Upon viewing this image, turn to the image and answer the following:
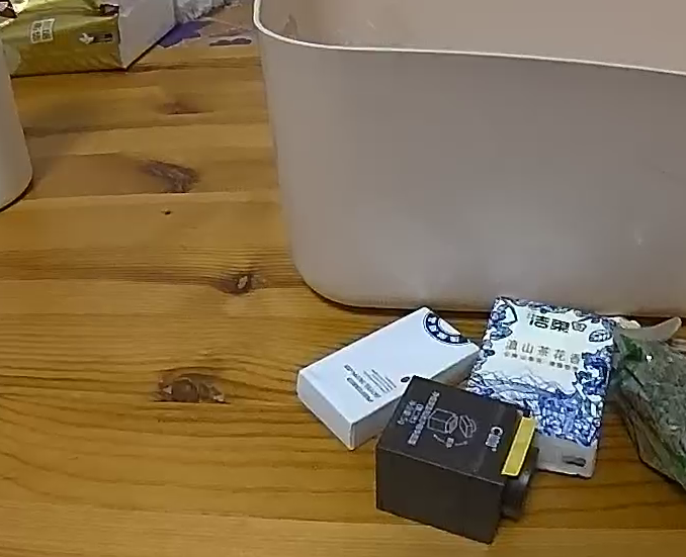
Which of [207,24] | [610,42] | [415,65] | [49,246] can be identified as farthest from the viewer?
[207,24]

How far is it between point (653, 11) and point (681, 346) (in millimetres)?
225

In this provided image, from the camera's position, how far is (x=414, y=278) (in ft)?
0.93

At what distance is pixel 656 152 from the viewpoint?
0.769 ft

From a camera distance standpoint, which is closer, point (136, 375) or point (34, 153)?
point (136, 375)

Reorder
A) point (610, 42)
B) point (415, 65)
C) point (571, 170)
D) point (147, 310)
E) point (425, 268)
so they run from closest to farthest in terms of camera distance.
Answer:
point (415, 65) → point (571, 170) → point (425, 268) → point (147, 310) → point (610, 42)

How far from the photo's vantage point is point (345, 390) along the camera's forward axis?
25.2 centimetres

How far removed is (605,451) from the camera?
0.807 feet

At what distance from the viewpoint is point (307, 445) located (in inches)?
9.97

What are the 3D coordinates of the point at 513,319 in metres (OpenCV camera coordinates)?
(0.061, 0.014, 0.269)

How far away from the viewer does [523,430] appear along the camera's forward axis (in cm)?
21.5

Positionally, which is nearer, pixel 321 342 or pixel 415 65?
pixel 415 65

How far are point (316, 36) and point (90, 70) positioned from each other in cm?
22.9

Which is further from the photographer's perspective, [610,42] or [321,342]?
[610,42]

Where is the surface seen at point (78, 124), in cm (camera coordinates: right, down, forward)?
(-17.2, -10.4, 46.6)

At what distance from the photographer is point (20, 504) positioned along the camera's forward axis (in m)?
0.23

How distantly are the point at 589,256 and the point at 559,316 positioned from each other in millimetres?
26

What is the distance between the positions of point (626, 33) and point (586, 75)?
0.22 metres

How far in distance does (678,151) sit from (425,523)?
14.9 centimetres

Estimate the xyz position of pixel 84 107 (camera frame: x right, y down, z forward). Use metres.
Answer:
(-0.176, -0.121, 0.489)

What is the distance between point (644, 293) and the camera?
28.0 cm

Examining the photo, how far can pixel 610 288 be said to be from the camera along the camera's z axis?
0.918 feet

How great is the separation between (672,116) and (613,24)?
20.4cm
